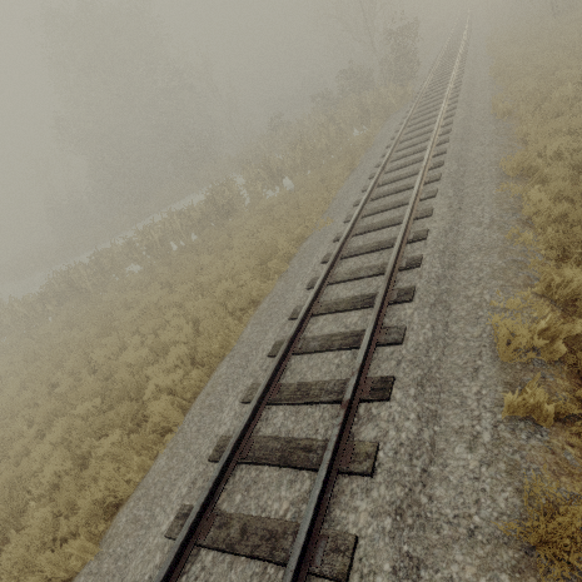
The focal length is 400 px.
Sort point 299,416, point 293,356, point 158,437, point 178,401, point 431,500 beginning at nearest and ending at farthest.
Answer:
point 431,500, point 299,416, point 293,356, point 158,437, point 178,401

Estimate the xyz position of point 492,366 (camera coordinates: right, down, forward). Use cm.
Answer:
(254, 94, 506)

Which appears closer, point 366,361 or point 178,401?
point 366,361

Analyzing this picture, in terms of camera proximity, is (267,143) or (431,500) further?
(267,143)

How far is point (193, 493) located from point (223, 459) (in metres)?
0.64

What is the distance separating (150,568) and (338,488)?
2432 mm

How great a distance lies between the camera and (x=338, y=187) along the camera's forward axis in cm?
1475

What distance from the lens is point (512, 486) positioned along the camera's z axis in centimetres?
387

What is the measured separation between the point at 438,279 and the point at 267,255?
253 inches

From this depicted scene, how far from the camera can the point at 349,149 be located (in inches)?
740

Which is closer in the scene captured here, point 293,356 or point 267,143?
point 293,356

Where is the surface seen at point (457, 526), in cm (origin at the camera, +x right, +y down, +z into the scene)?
(155, 218, 378)

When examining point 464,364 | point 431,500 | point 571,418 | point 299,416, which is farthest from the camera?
point 299,416

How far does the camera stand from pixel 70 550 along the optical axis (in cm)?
557

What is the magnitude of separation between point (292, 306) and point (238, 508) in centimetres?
431

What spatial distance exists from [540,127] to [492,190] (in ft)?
11.2

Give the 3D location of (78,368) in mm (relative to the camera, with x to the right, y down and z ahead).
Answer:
(-6329, 2291, 12003)

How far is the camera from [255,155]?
31.2 m

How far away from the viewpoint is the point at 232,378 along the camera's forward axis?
7.56 metres

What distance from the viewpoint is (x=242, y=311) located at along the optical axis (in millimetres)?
10975

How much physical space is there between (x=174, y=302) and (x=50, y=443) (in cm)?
515
